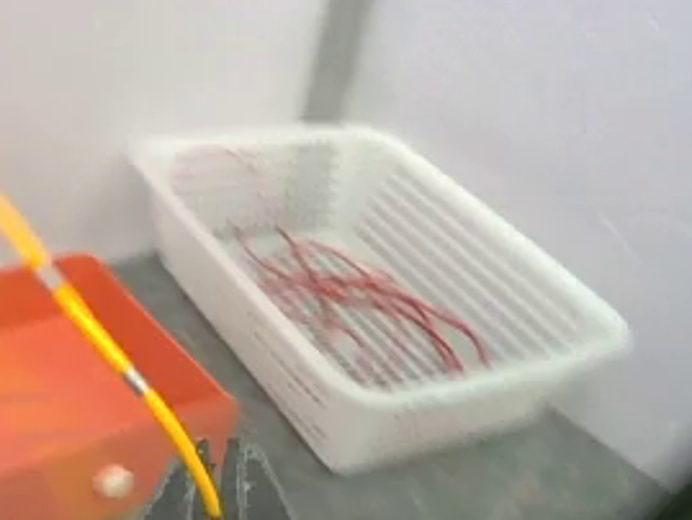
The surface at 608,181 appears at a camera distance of 80.7 centimetres.
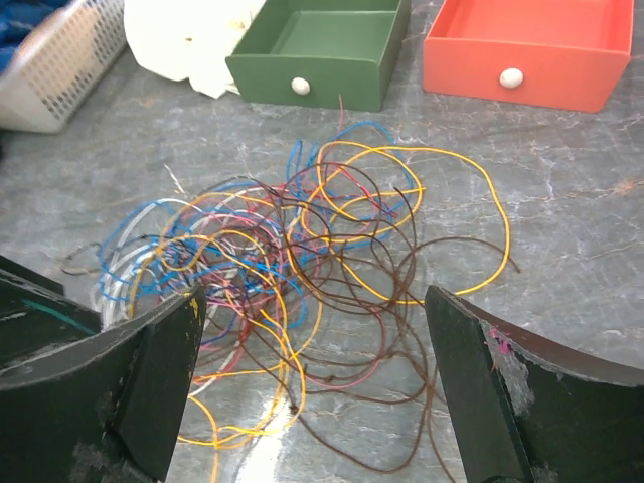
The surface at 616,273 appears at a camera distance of 31.7 centimetres.
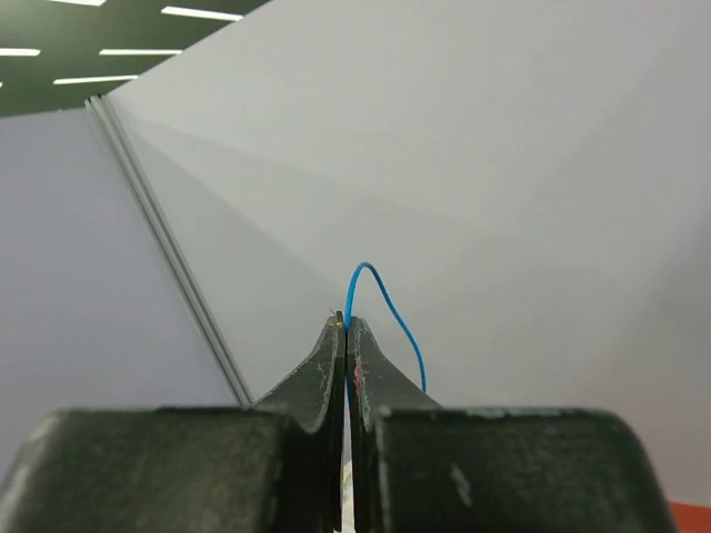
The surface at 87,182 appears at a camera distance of 83.2 centimetres.
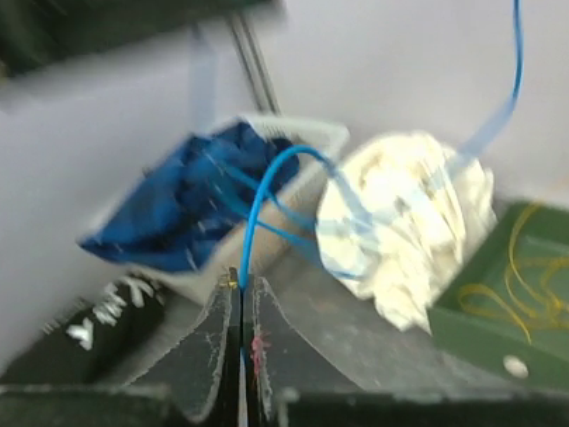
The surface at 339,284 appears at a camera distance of 71.0 centimetres.
